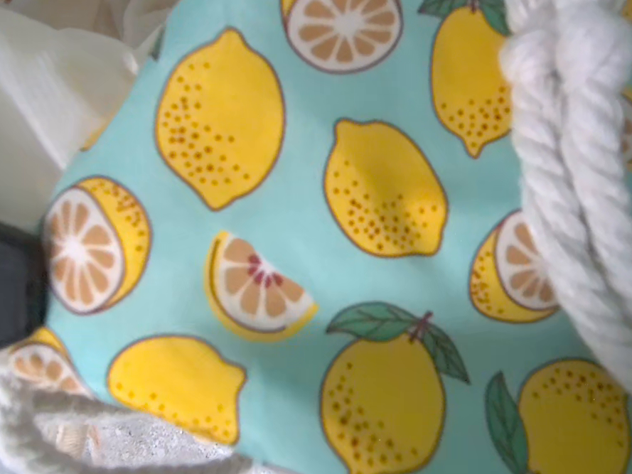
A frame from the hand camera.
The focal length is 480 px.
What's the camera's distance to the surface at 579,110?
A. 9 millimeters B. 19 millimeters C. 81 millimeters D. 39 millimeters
C
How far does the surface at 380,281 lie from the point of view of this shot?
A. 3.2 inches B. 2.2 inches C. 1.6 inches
A
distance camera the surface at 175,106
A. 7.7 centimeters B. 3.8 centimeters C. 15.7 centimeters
A
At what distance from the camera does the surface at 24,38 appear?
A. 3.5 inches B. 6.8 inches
A
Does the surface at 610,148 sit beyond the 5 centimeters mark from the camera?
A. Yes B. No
A
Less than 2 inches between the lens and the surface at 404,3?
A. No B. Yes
A
